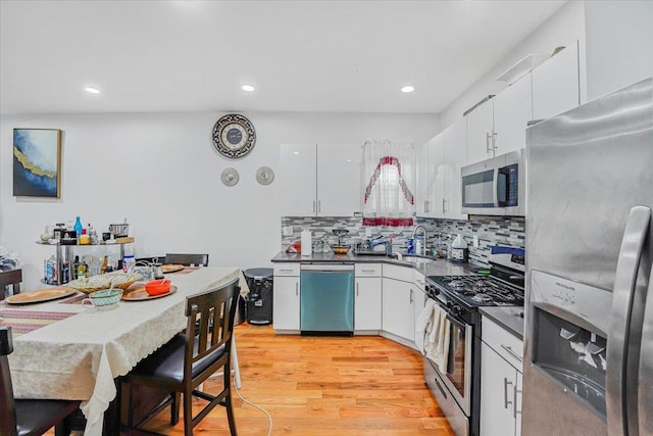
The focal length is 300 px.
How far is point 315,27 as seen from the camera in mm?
2178

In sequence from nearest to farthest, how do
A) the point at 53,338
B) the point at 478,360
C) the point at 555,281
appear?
the point at 555,281 → the point at 53,338 → the point at 478,360

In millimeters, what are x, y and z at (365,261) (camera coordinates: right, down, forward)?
(439, 490, 3389)

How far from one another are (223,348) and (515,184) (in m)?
2.05

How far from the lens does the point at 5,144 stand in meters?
4.09

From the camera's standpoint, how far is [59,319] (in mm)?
1550

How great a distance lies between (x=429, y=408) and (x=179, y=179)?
3.84 meters

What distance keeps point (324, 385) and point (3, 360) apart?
2.01 m

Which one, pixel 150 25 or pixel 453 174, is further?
pixel 453 174

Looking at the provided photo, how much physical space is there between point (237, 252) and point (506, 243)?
3150 mm

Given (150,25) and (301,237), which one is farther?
(301,237)

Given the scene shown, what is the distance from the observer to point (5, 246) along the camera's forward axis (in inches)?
161

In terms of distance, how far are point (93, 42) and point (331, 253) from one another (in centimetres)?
302

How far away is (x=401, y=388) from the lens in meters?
2.46

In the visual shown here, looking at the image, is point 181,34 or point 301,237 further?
point 301,237

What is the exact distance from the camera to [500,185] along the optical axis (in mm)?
1913

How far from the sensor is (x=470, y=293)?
1949 millimetres

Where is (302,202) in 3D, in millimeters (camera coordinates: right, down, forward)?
(-296, -189, 3744)

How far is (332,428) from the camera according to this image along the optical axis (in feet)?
6.62

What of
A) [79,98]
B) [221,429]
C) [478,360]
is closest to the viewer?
[478,360]

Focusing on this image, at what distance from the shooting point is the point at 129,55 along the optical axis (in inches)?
102

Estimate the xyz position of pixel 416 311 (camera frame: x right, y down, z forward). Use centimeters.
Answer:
(88, 92, 296)

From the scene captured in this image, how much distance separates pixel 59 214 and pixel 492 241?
531 cm
